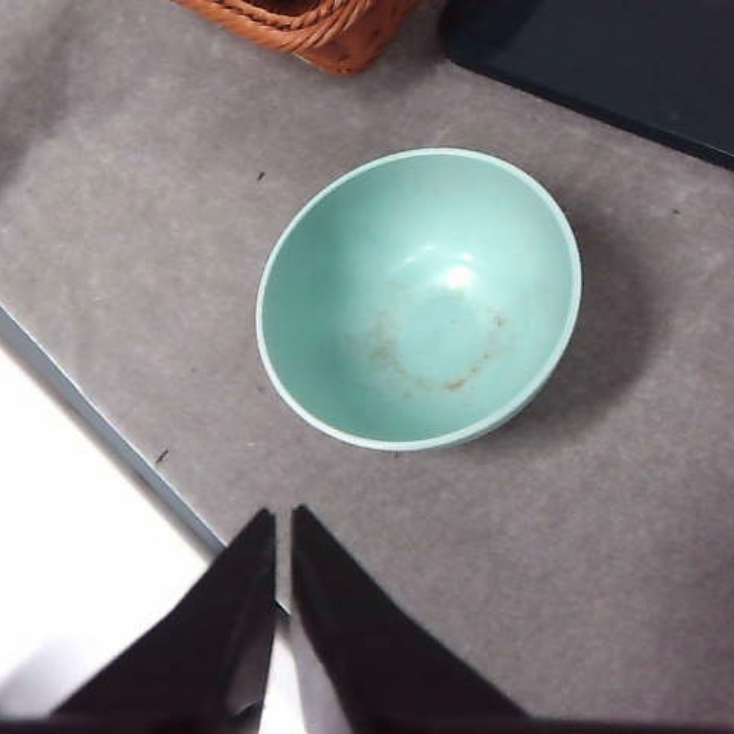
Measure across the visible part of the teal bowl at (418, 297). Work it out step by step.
Physical span: about 12.0 cm
Opposite edges: (257, 299), (578, 299)
Span in pixels = 578 - 257 = 321 px
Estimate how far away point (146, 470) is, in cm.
34.1
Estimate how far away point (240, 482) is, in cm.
31.7
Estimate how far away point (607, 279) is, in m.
0.280
